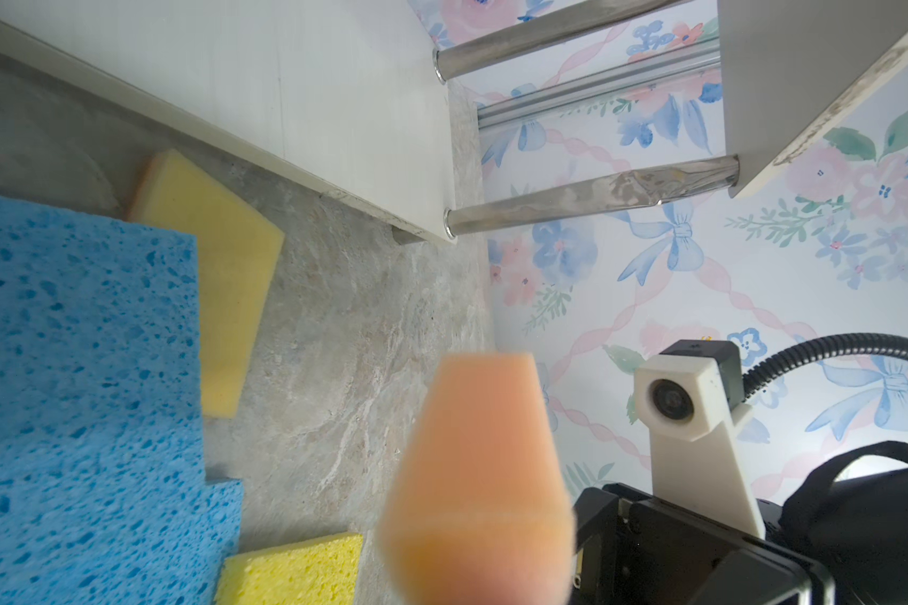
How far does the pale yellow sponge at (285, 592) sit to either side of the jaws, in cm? Left by 12.1 centimetres.
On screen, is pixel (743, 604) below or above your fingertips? Below.
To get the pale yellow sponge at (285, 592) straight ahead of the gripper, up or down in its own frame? Down.
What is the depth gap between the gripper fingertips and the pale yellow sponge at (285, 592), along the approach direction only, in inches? 2.7 inches.
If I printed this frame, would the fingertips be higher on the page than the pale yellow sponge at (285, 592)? Yes.
